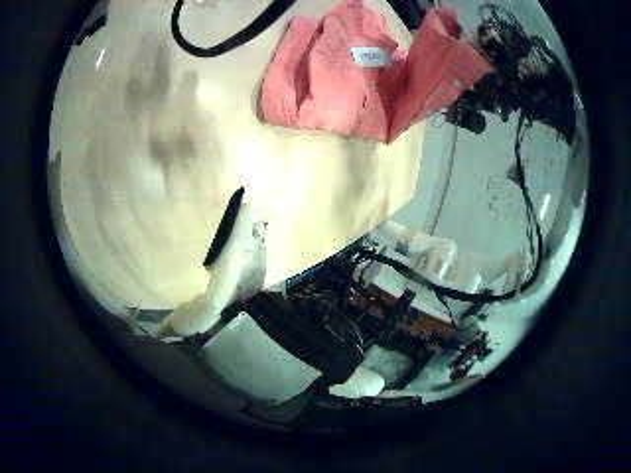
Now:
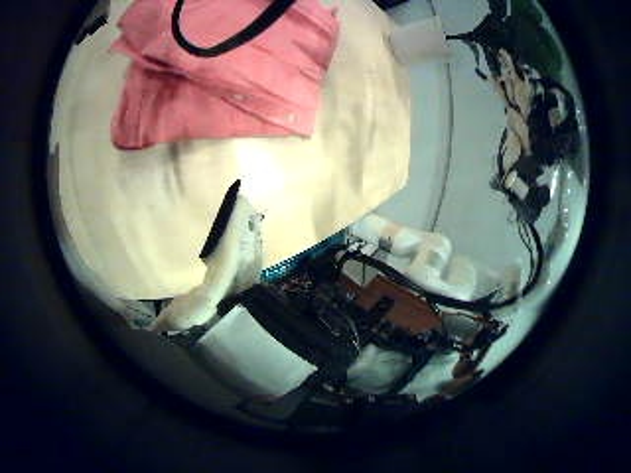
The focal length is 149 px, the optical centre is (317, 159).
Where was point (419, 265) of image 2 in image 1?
[434, 262]
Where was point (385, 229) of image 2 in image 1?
[403, 233]
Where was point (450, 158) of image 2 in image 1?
[451, 176]
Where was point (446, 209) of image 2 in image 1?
[443, 223]
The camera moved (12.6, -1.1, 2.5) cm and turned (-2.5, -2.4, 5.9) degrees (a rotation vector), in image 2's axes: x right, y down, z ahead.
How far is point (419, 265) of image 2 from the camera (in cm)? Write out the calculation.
In image 1: (434, 262)
Lens distortion: too large to triangulate
Depth: about 26.0 cm
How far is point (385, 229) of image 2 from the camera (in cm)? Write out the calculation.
In image 1: (403, 233)
Lens distortion: too large to triangulate
Depth: about 39.0 cm
